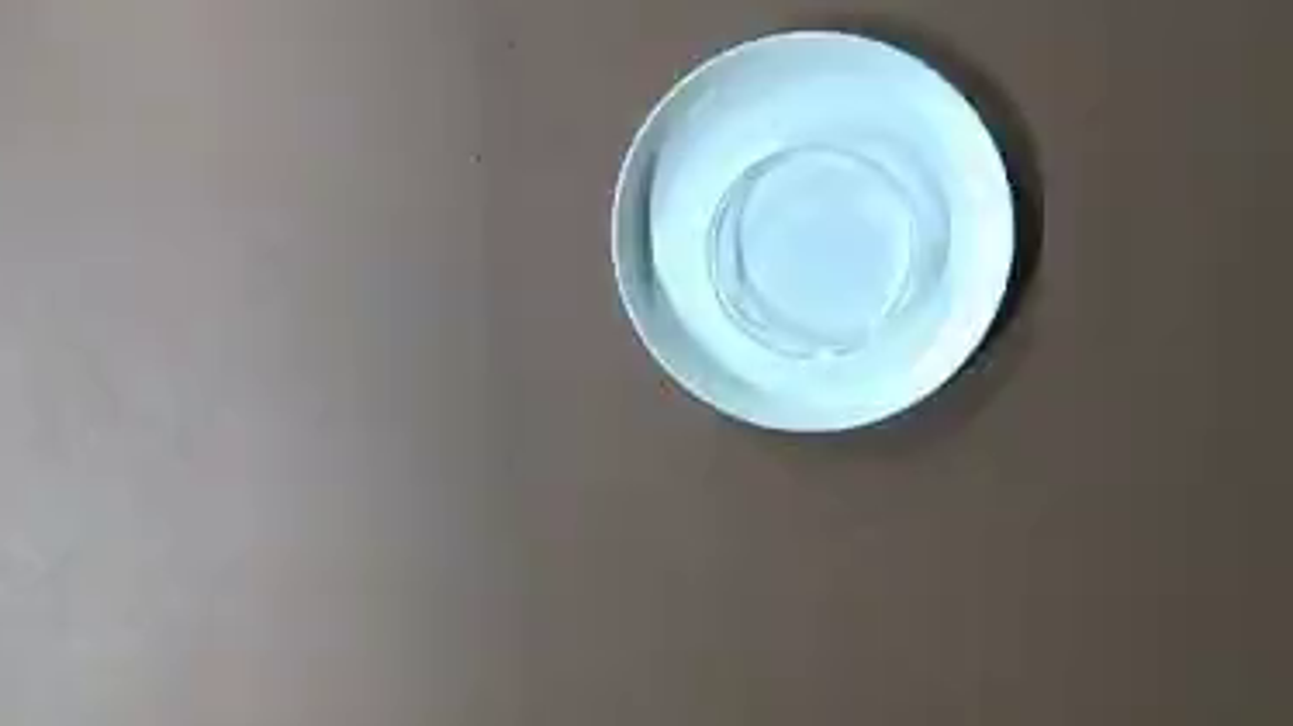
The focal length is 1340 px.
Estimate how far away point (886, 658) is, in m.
0.657
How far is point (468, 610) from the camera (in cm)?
67.3
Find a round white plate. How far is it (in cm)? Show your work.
Position in the image: (814, 222)
Edge pixels: (613, 231), (1014, 231)
Size in pixels = 1014 - 613 = 401 px
True size ≈ 18.5 cm
Depth = focal length · true size / size in pixels = 1340 · 18.5 / 401 = 61.8 cm
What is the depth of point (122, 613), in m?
0.689
